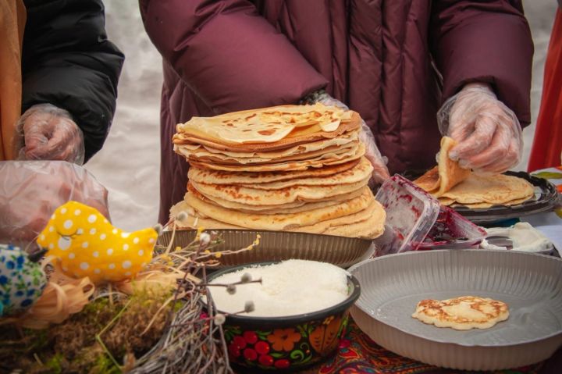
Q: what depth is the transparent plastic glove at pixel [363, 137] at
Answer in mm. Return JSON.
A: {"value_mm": 1259}
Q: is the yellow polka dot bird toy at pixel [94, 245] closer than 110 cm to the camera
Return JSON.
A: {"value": true}
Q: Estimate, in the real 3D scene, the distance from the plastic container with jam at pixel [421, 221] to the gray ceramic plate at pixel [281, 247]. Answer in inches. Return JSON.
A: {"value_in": 8.0}
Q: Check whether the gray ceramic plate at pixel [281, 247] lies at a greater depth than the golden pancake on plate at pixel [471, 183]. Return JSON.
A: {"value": false}
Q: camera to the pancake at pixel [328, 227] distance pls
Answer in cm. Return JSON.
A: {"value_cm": 102.7}
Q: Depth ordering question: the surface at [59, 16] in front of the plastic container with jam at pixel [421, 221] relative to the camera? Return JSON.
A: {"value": false}
